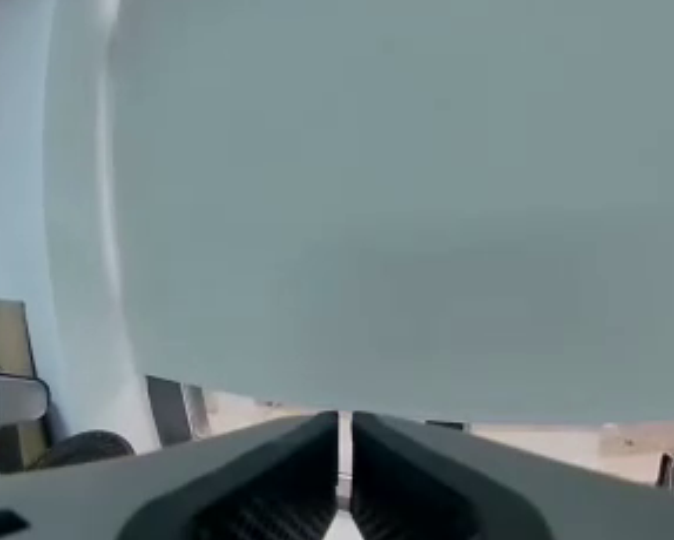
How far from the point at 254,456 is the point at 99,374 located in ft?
3.759

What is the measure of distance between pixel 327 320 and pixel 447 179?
13.67 inches

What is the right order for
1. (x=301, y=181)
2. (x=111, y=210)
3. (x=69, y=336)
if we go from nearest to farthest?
(x=301, y=181)
(x=69, y=336)
(x=111, y=210)

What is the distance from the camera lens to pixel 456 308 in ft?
1.911

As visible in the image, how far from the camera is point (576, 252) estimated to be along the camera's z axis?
48.9cm

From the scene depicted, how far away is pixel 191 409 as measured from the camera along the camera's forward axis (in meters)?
1.212

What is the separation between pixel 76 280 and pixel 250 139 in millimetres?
673

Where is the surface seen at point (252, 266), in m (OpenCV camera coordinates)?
(-0.183, -0.006, 0.758)

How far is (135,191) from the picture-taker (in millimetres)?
915

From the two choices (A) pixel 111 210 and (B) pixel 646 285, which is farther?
(A) pixel 111 210

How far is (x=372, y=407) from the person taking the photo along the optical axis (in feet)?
2.213

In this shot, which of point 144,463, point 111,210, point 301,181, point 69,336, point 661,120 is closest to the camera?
point 144,463

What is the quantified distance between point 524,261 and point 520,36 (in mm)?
376

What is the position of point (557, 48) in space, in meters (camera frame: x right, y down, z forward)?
(0.357, -0.353, 0.450)

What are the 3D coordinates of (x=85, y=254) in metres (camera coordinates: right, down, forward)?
(-0.740, -0.034, 0.923)

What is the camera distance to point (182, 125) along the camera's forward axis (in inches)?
31.73

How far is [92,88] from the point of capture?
90.4cm

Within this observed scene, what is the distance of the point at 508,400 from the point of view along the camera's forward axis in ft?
1.845

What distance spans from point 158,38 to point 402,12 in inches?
27.98

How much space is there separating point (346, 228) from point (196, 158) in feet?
1.413

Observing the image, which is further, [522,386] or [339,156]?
[339,156]

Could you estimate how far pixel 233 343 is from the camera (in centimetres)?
81.2

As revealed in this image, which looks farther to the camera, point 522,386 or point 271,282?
point 271,282
